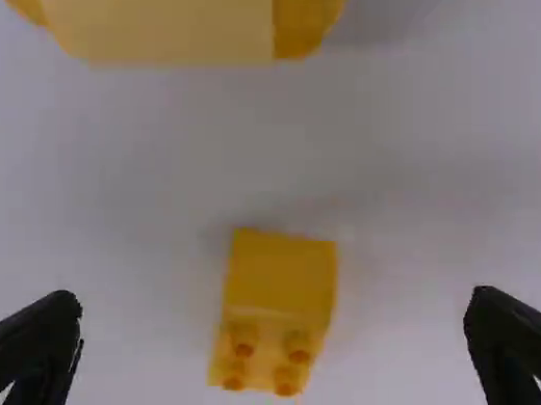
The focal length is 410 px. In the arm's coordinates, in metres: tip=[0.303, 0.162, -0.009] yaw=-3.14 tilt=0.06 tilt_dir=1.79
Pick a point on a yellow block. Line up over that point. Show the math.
Yellow block: at (277, 297)
Where the gripper would land: (274, 252)
Offset right in the image ≈ 0.000 m
Offset up in the image ≈ -0.008 m
Image right, in the arm's axes = (cos(yaw), sin(yaw)) = (cos(-3.14), sin(-3.14)) = (-1.000, -0.002)
Image up, in the arm's axes = (-sin(yaw), cos(yaw)) = (0.002, -1.000)
Move = offset right × image right + offset up × image up = 0.000 × (-1.000, -0.002) + (-0.008) × (0.002, -1.000) = (0.000, 0.008) m
Target = tip + move = (0.303, 0.162) + (0.000, 0.008) = (0.303, 0.170) m
Length of the move = √(0.000² + 0.008²) = 0.008 m
Lined up already (within 0.02 m)? 0.008 < 0.02, so yes
